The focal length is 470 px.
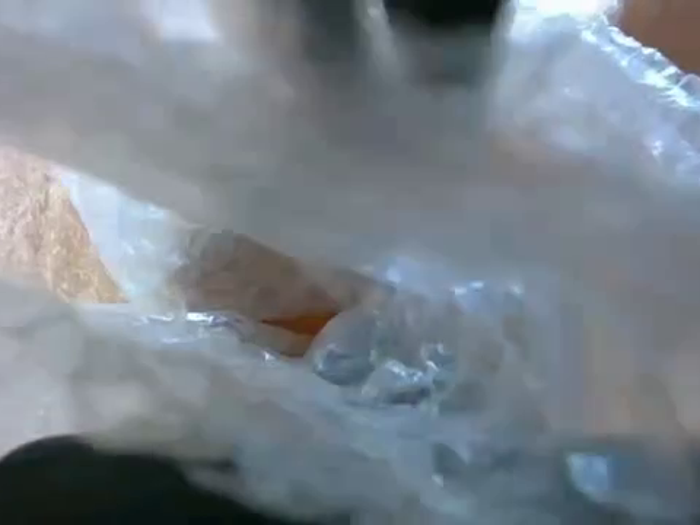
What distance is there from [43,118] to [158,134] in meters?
0.045

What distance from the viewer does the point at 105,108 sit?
190mm

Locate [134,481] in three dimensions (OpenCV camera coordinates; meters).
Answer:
(-0.016, 0.017, 0.035)

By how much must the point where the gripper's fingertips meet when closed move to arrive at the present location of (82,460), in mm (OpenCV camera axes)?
(-30, -4, -75)

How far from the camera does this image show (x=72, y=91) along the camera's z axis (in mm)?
189

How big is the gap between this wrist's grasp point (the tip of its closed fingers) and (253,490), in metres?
0.075

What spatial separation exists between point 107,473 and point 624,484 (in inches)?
1.56

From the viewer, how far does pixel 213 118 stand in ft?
0.636

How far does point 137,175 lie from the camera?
187mm

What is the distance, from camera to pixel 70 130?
0.187m

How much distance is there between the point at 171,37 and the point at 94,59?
32mm

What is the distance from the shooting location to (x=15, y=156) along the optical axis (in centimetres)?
18.0

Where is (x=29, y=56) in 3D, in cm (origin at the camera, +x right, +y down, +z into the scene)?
(-12.9, -8.3, 18.9)

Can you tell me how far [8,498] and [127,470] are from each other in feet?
0.034

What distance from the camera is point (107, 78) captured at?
0.629 ft

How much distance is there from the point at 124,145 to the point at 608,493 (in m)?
0.198

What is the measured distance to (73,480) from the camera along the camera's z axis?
0.115 feet

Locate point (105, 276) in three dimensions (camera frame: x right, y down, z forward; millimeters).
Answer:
(-89, 5, 171)

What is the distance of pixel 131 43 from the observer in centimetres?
19.5

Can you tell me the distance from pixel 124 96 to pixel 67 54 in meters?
0.029
